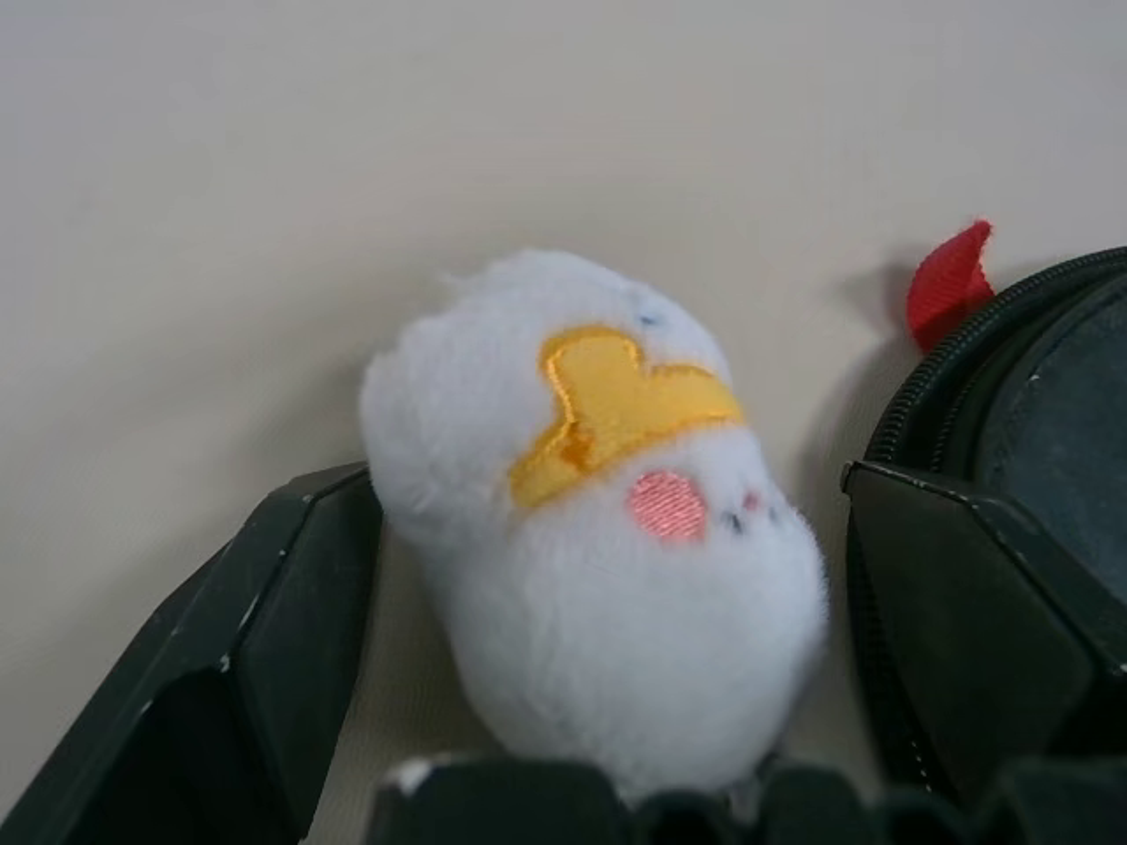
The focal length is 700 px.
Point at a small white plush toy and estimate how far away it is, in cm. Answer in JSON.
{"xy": [599, 583], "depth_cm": 7.2}
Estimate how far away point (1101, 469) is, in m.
0.107
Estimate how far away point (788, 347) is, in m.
0.133
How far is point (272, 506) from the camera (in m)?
0.076
